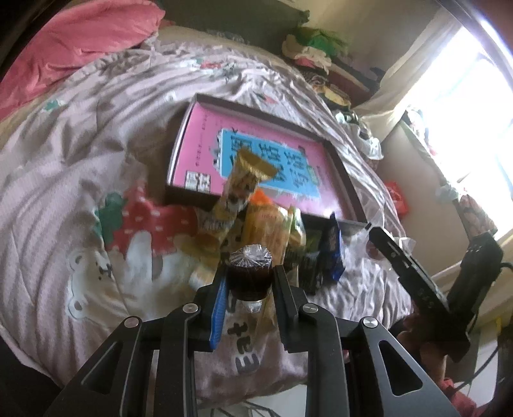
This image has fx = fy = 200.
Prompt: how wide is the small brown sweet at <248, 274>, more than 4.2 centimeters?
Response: no

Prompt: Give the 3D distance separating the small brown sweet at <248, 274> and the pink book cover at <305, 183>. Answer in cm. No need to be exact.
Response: It's about 24 centimeters.

